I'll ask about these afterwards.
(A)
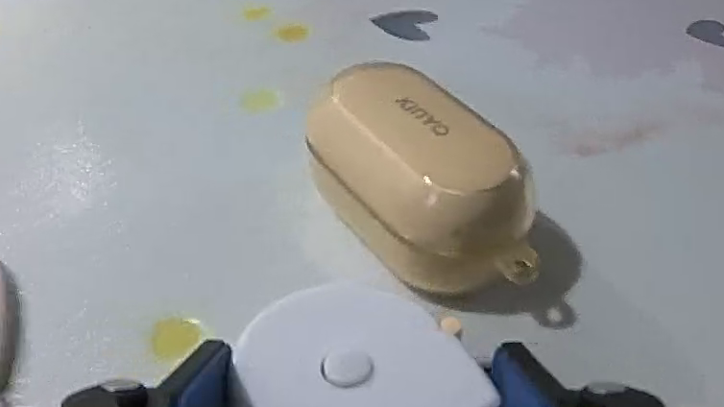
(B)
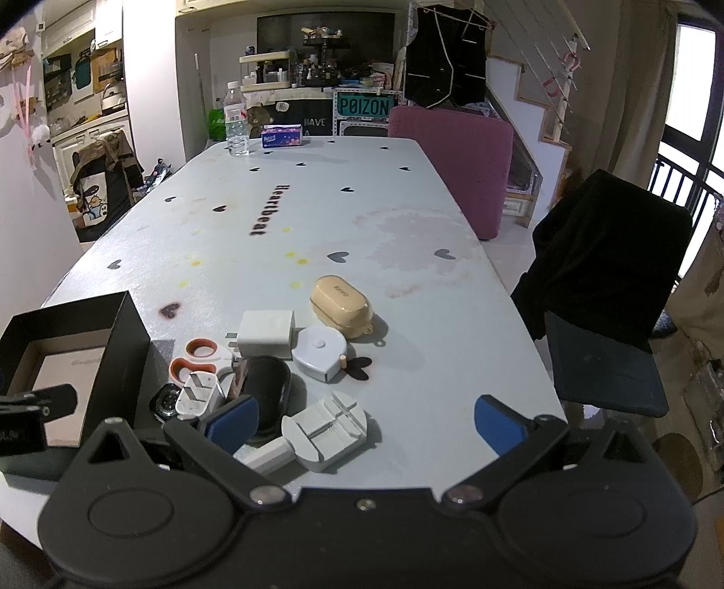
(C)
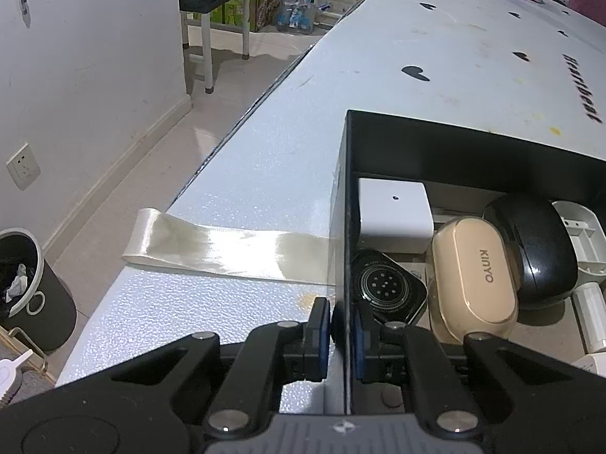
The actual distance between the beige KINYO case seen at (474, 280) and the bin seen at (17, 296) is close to 97.4 centimeters.
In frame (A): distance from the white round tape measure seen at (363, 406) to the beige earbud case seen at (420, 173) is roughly 6.7 centimeters
